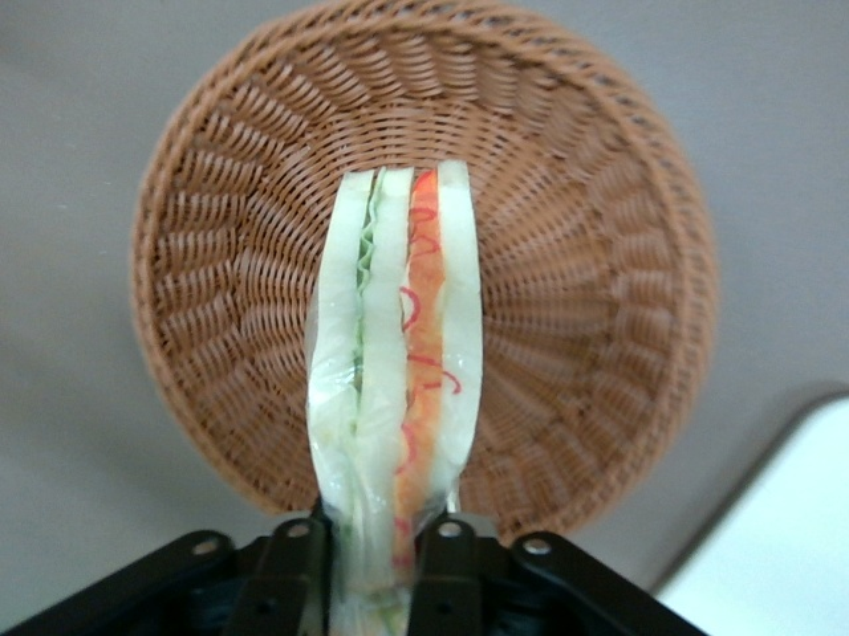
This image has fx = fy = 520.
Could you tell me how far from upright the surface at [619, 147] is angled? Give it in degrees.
Roughly 22°

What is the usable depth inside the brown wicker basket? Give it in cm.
Roughly 4.6 cm

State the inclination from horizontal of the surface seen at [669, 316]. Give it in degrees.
Roughly 67°

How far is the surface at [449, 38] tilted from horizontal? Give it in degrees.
Roughly 69°

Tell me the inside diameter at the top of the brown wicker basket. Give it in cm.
Roughly 26.4 cm

